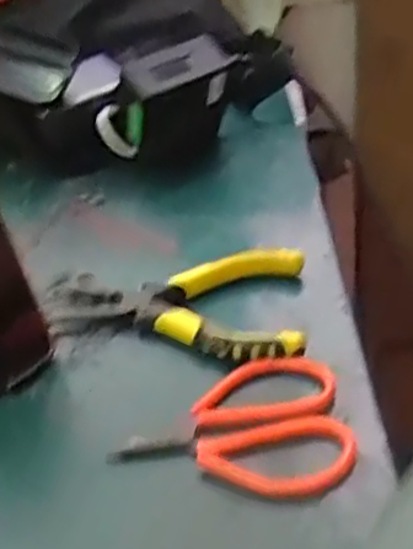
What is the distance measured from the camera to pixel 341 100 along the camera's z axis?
84.9 cm

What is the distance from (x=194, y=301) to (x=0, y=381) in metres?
0.192

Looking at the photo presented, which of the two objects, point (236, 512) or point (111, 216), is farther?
point (111, 216)

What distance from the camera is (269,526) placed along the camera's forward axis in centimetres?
38.0

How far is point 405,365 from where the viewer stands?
1008mm

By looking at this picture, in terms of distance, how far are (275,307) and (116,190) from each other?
16.7 cm

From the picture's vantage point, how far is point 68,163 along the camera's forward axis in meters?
0.585

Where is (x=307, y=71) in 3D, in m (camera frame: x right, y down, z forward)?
(0.103, -0.206, 0.821)

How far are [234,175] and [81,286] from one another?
152mm

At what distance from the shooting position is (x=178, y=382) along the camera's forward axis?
437 mm

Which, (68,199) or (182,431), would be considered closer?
(182,431)

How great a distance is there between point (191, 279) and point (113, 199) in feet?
0.409

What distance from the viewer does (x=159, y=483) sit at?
0.395 metres

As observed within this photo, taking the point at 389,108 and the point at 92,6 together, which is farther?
the point at 389,108

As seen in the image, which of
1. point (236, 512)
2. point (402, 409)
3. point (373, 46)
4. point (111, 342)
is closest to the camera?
point (236, 512)

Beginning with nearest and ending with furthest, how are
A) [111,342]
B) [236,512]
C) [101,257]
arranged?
[236,512] → [111,342] → [101,257]

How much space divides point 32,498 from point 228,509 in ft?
0.325

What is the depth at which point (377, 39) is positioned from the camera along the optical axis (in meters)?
0.814

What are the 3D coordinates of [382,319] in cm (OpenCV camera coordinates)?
(21.8, 5.7, 98.9)

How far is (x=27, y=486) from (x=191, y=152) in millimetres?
295

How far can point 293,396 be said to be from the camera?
405 mm

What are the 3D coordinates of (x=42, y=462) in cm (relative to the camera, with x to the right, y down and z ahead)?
(-8.4, 9.6, 40.3)

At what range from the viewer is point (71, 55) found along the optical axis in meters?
0.568
